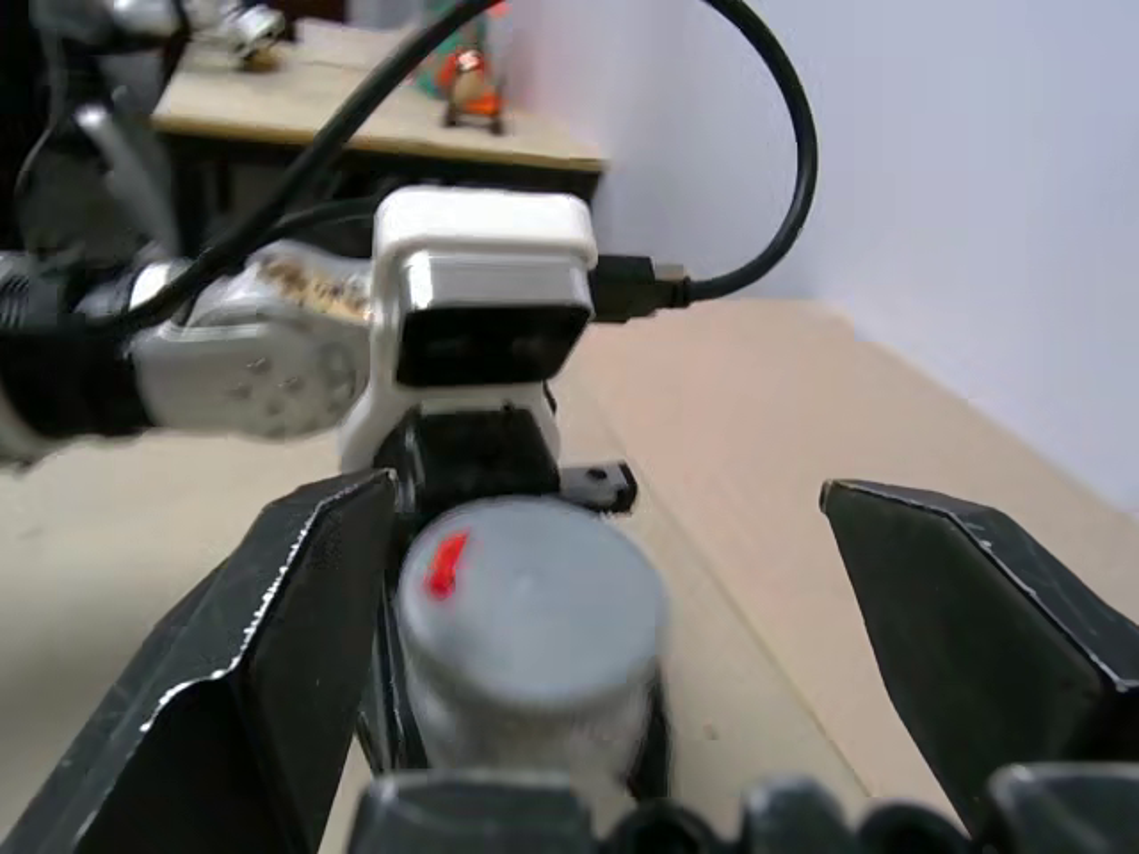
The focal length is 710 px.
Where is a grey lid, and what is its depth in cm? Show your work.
Position in the image: (547, 623)
Opposite edges: (399, 595), (667, 614)
Apparent size = sqrt((667 - 399)^2 + (614 - 595)^2) = 269 px
True size ≈ 4.5 cm
Depth = focal length * true size / apparent size = 710 * 4.5 / 269 = 11.9 cm
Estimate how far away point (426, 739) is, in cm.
11.7
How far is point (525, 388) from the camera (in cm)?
17.6
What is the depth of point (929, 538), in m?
0.079
